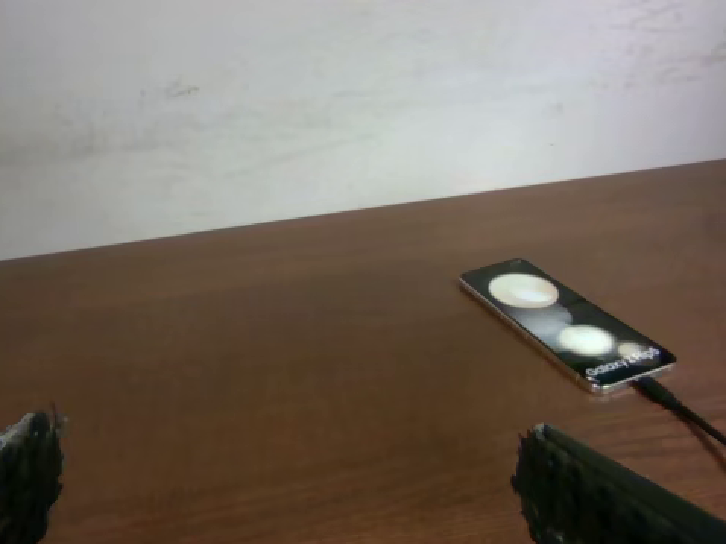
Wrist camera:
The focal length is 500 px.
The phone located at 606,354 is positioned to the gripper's right.
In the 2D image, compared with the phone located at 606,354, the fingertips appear lower.
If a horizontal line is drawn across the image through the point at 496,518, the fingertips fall above it.
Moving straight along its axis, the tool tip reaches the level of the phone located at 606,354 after 0.218 m.
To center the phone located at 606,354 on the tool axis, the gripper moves 0.220 m right and 0.133 m down.
